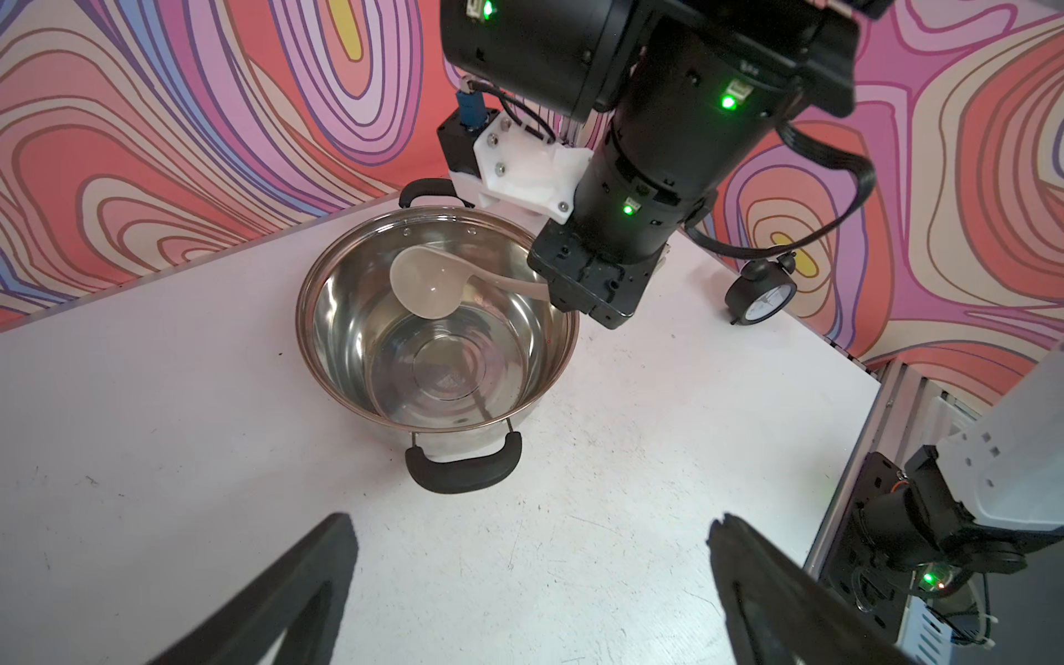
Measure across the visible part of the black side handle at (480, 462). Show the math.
Real span ≈ 7.9 cm
Opposite edges: (408, 470), (519, 458)
Span in pixels = √((519 − 408)² + (470 − 458)²) = 112 px
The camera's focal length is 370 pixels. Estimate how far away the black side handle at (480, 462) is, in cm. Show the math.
Distance = focal length × real span / span in pixels = 370 × 7.9 / 112 = 26.1 cm
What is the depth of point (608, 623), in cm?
32.8
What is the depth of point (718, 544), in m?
0.092
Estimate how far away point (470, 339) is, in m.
0.473
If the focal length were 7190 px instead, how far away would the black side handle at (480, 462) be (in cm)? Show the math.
Distance = focal length × real span / span in pixels = 7190 × 7.9 / 112 = 507.2 cm
